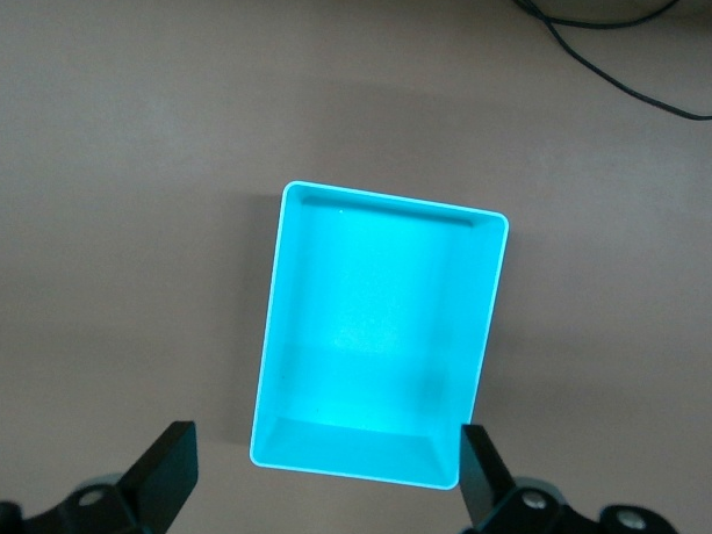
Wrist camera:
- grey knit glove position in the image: No grey knit glove visible
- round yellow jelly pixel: Round yellow jelly not found
